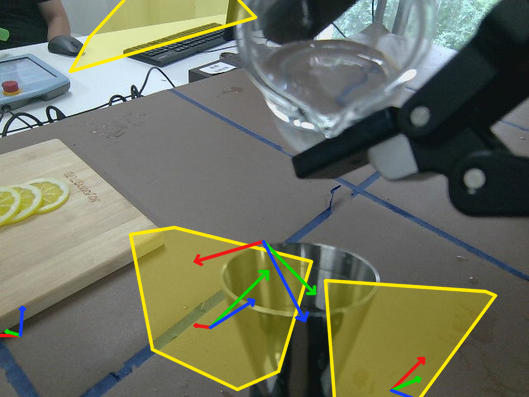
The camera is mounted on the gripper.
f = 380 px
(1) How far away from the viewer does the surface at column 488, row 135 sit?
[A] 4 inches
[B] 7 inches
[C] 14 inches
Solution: A
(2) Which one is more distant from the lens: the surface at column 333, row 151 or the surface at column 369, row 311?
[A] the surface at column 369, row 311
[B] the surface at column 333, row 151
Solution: A
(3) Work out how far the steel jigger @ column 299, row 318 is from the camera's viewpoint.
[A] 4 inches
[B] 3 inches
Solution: A
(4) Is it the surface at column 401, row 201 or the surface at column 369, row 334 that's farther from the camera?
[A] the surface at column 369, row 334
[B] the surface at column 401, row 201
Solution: B
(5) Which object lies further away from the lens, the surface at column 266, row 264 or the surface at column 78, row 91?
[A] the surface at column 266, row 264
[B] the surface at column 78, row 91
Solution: B
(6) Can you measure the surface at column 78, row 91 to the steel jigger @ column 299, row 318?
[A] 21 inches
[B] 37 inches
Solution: B
